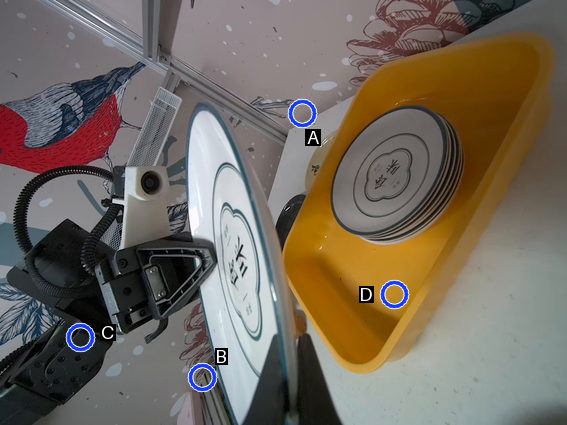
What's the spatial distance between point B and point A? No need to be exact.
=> approximately 31 in
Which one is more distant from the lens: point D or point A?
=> point A
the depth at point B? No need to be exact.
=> approximately 29 in
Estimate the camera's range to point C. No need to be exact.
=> approximately 10 in
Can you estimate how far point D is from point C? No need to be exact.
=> approximately 14 in
